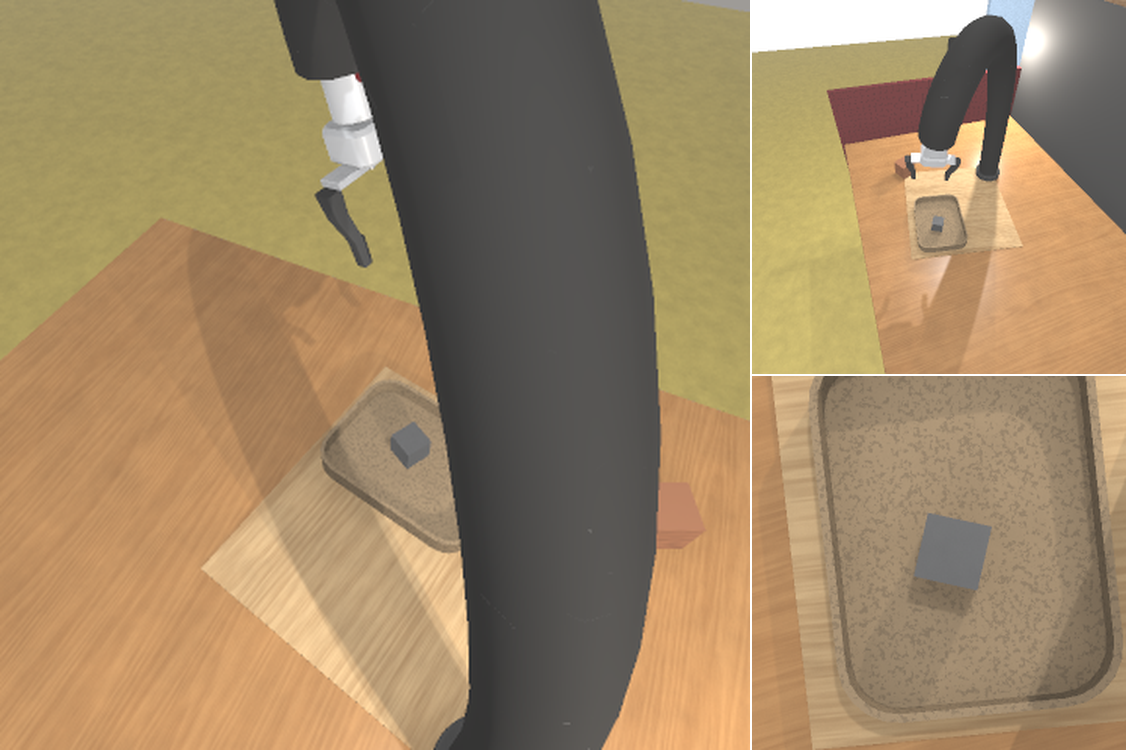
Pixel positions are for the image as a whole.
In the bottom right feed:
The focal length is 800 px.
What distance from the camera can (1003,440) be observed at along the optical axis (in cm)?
43.7

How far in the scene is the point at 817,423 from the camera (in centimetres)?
41.8

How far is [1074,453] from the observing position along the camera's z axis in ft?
1.43

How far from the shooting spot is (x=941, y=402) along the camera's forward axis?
439 millimetres

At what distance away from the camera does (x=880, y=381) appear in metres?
0.44
